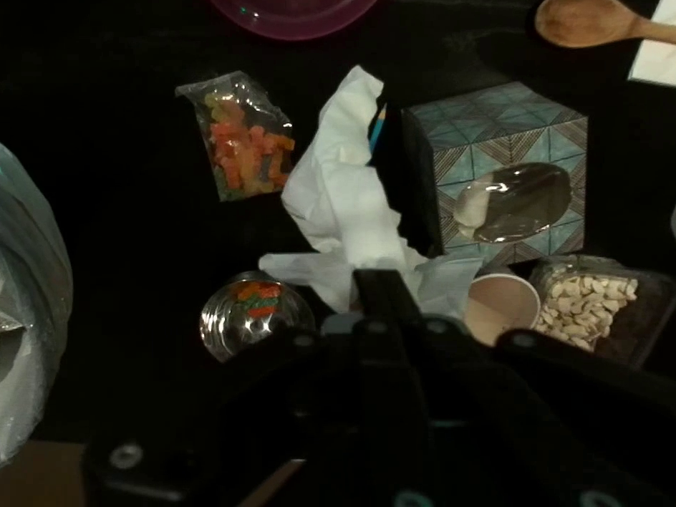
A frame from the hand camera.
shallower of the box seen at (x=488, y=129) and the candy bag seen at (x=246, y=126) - the box
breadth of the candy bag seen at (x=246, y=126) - 81 millimeters
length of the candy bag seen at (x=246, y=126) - 118 millimeters
